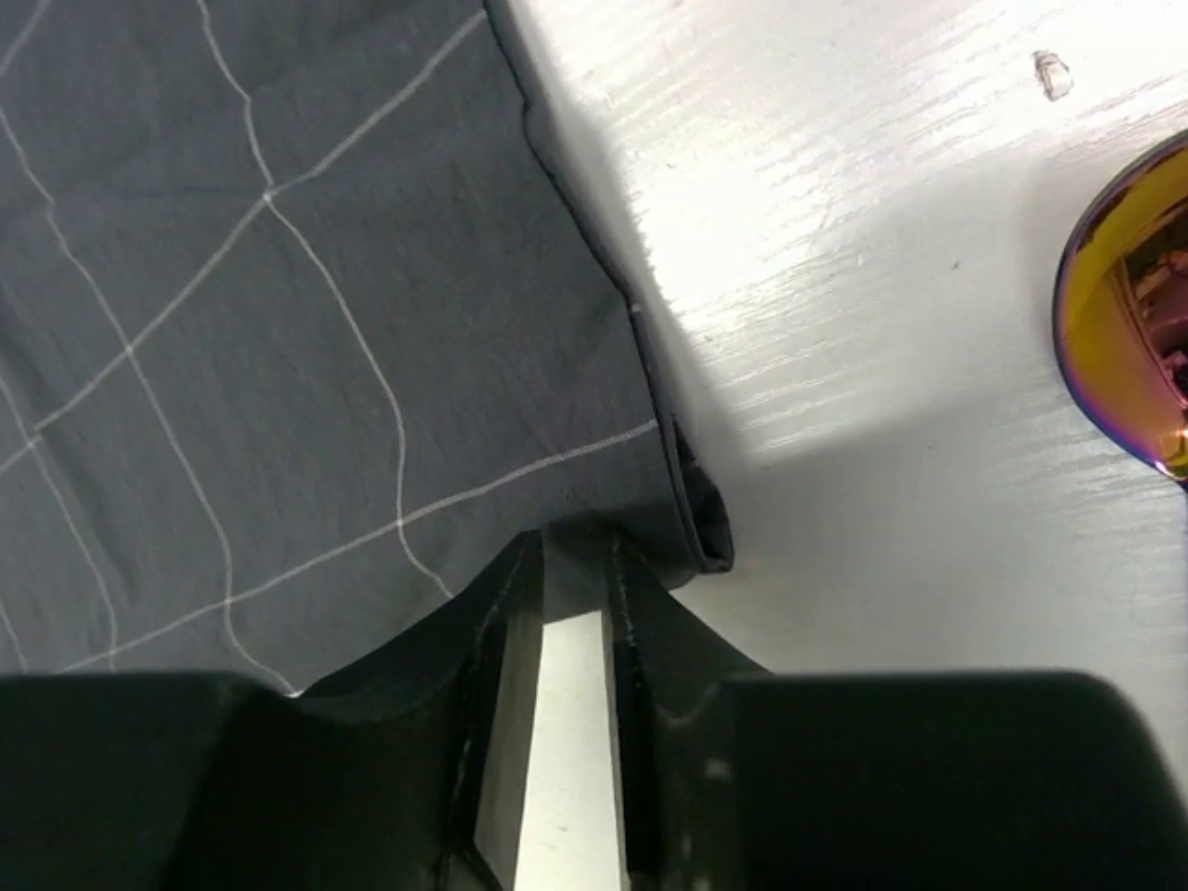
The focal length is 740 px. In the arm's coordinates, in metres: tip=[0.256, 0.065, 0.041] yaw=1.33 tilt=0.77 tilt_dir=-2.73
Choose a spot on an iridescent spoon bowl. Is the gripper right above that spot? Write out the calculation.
Iridescent spoon bowl: at (1127, 316)
Going straight down, the gripper lands at: (598, 528)
Offset right in the image ≈ 0.087 m
Offset up in the image ≈ 0.049 m
Image right, in the arm's axes = (cos(yaw), sin(yaw)) = (cos(1.33), sin(1.33)) = (0.238, 0.971)
Image up, in the arm's axes = (-sin(yaw), cos(yaw)) = (-0.971, 0.238)
Move = offset right * image right + offset up * image up = 0.087 * (0.238, 0.971) + 0.049 * (-0.971, 0.238) = (-0.027, 0.096) m
New position = tip + move = (0.256, 0.065) + (-0.027, 0.096) = (0.229, 0.161) m
Length of the move = sqrt((-0.027)^2 + 0.096^2) = 0.100 m
Lined up (within 0.02 m)? 0.100 >= 0.02, so no
